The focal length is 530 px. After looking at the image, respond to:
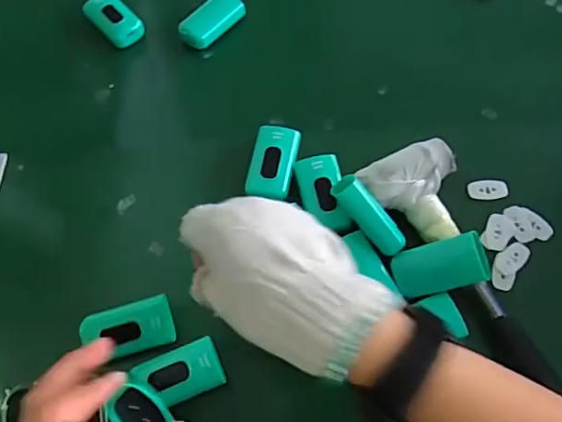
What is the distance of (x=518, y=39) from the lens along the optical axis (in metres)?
0.528

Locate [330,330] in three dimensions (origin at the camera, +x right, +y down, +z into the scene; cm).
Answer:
(2.4, 5.9, 26.2)

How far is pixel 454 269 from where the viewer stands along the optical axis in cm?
38.5

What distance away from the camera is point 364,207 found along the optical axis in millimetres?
399

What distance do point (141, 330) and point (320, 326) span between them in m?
0.177

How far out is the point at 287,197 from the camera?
0.439m

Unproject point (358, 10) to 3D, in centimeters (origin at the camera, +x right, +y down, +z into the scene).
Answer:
(7.9, -20.4, 54.2)

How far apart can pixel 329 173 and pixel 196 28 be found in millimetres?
217

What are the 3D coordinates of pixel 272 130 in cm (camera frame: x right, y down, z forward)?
(-0.7, -6.9, 45.5)

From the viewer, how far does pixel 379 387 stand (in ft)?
0.859

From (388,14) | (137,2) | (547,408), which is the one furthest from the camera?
(137,2)

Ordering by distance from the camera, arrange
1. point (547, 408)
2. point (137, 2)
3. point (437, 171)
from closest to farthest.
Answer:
point (547, 408) → point (437, 171) → point (137, 2)

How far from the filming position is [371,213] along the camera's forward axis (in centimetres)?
39.9

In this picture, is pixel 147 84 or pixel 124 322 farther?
pixel 147 84

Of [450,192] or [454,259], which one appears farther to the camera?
[450,192]

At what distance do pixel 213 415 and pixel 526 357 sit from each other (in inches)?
10.78

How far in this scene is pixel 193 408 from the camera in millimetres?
489

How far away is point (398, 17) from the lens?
54.5 cm

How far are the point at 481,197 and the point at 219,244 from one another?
250 mm

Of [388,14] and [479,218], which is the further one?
[388,14]

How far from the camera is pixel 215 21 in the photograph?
53.2 centimetres

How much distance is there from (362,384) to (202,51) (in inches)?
15.34

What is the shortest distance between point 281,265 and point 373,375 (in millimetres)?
72
